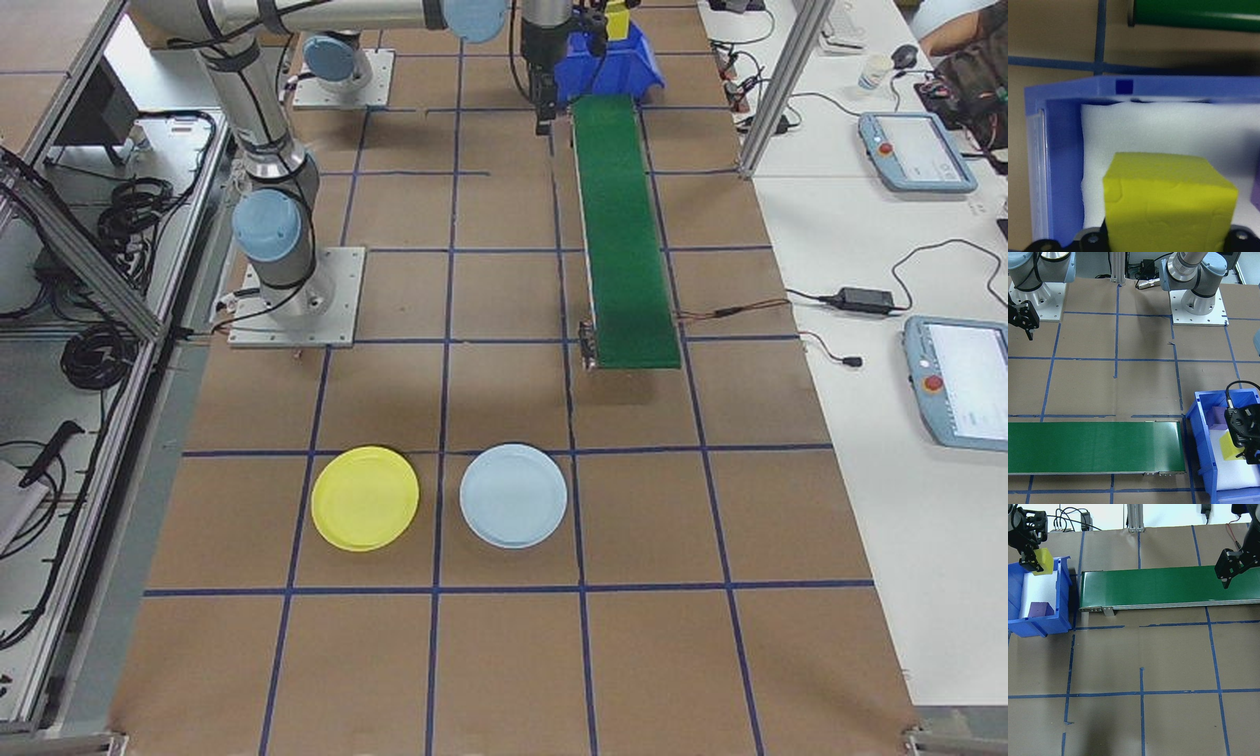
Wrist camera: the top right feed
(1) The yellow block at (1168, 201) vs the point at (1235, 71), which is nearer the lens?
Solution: That's the yellow block at (1168, 201).
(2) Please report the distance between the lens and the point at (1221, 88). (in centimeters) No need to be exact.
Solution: Roughly 14 cm from the viewpoint.
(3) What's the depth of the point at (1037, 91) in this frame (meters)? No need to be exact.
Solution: Close to 0.21 m.
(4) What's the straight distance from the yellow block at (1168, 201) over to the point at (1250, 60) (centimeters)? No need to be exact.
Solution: I get 22 cm.
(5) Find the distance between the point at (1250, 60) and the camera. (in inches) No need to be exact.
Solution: It's about 10 in away.
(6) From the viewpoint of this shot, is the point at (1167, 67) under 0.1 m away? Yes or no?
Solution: No.
